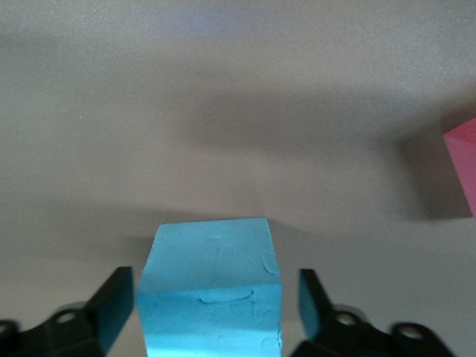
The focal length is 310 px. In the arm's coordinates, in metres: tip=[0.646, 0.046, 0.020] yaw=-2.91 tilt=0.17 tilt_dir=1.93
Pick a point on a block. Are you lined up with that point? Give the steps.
Block: at (210, 288)
Going straight down, the gripper lands at: (218, 278)
Gap right in the image ≈ -0.001 m
Gap up in the image ≈ 0.018 m (measured parallel to the ground, though from here the point appears below the landing spot)
Image right, in the arm's axes = (cos(yaw), sin(yaw)) = (cos(-2.91), sin(-2.91)) = (-0.973, -0.230)
Image up, in the arm's axes = (-sin(yaw), cos(yaw)) = (0.230, -0.973)
Move = gap right · image right + gap up · image up = -0.001 · (-0.973, -0.230) + 0.018 · (0.230, -0.973) = (0.005, -0.017) m
Target = tip + move = (0.646, 0.046) + (0.005, -0.017) = (0.651, 0.029) m
Length of the move = √(0.005² + (-0.017)²) = 0.018 m
Lined up (within 0.02 m)? 0.018 < 0.02, so yes
